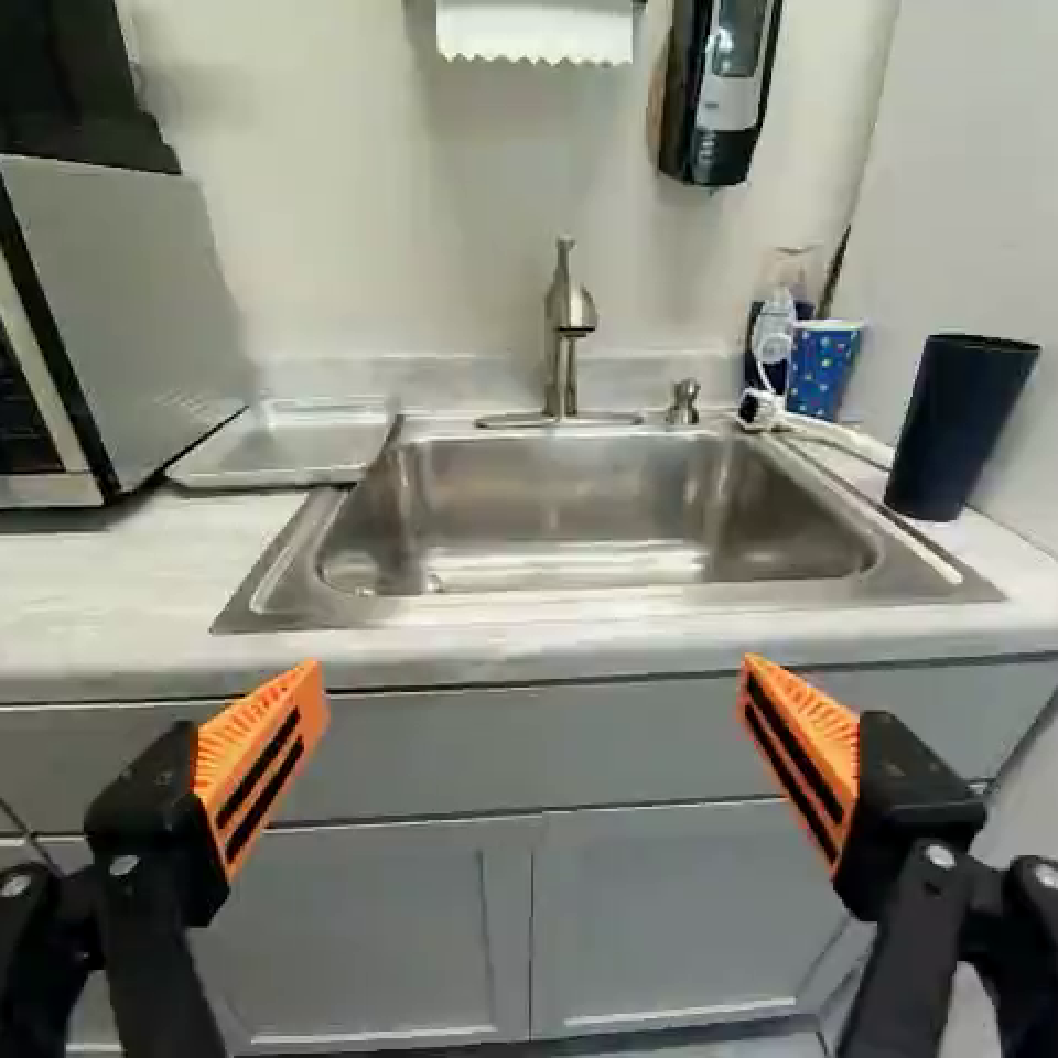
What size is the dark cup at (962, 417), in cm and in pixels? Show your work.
Physical size ≈ 17.2 cm
Endpoints: (933, 519), (985, 338)
Size in the image = √((985 − 933)² + (519 − 338)²) = 188 px
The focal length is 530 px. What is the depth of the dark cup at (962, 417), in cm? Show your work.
Distance = focal length × physical size / size in the image = 530 × 17.2 / 188 = 48.5 cm
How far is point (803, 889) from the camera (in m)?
0.54
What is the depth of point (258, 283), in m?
0.79
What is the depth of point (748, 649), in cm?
40.1
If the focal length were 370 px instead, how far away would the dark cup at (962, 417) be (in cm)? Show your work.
Distance = focal length × physical size / size in the image = 370 × 17.2 / 188 = 33.9 cm
